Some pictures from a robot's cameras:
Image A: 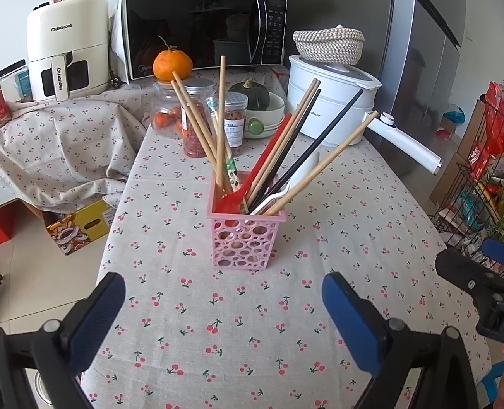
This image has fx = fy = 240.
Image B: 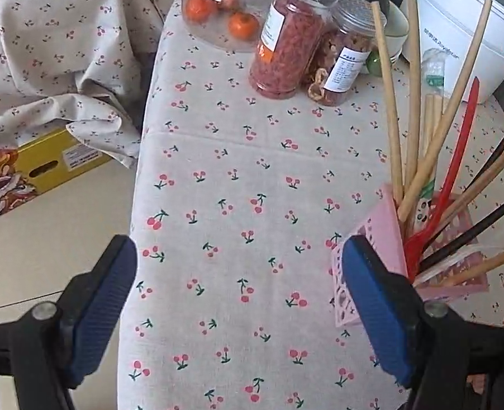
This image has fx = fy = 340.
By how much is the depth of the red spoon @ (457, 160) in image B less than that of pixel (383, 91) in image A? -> 350 millimeters.
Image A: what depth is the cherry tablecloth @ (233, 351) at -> 216 millimeters.
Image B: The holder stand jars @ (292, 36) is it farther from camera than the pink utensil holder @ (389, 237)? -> Yes.
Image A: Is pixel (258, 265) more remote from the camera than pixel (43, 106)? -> No.
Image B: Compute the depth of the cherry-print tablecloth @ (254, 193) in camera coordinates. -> 298 millimeters.
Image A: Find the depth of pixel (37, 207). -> 457 millimeters.
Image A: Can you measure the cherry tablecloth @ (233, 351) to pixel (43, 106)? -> 661 millimeters.
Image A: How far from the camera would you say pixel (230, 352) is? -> 215 millimeters.
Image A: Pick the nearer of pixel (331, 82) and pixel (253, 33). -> Pixel (331, 82).
